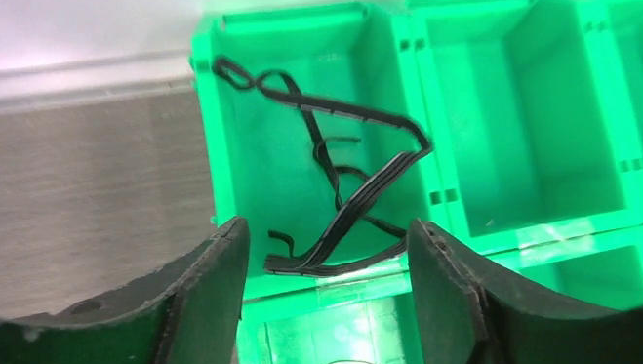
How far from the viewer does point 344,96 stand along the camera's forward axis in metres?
0.31

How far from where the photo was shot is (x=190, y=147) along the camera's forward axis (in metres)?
0.30

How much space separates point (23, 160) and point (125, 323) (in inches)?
11.23

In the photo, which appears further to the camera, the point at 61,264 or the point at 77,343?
the point at 61,264

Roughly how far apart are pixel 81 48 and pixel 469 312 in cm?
30.8

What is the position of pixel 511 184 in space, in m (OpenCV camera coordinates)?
(0.144, 0.002, 0.312)

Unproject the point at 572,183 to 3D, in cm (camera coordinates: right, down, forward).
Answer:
(17.2, 0.1, 27.9)

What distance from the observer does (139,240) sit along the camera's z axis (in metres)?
0.29

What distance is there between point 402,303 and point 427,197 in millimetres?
103

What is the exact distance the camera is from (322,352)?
0.28 metres

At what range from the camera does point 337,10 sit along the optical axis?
10.95 inches

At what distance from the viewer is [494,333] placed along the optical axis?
0.07 meters

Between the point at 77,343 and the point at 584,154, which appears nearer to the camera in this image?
the point at 77,343

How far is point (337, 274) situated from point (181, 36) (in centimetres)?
20.1

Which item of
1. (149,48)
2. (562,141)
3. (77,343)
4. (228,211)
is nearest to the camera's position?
(77,343)

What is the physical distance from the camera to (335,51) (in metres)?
0.31

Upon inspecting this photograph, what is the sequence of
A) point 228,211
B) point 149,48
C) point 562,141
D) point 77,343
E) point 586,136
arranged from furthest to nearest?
point 149,48
point 562,141
point 586,136
point 228,211
point 77,343

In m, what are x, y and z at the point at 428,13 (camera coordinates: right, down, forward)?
(0.073, -0.114, 0.280)

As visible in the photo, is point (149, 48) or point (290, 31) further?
point (149, 48)

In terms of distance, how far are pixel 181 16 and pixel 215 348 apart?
23.2 cm

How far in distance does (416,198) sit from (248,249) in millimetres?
119

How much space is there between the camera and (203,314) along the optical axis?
9.7cm

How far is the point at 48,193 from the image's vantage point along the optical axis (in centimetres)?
28.7
